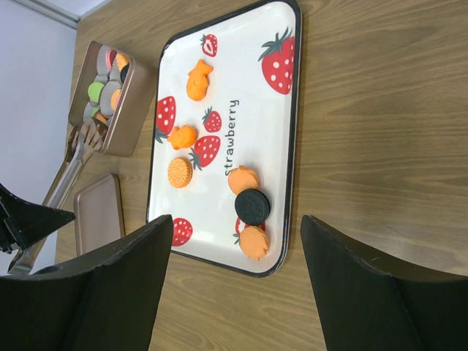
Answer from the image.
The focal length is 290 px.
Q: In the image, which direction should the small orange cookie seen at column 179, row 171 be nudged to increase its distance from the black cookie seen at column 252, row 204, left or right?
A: left
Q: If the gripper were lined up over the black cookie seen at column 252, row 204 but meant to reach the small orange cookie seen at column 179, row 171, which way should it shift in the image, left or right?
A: left
